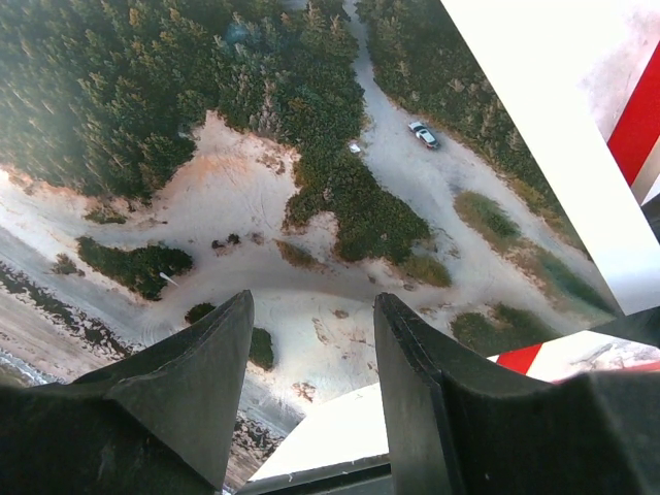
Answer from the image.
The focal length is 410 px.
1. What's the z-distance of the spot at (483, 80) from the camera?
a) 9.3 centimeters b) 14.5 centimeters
b
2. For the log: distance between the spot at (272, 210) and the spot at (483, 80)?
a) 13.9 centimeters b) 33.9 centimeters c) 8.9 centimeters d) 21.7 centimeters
c
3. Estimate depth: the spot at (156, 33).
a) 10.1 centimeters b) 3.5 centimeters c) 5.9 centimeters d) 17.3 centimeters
a
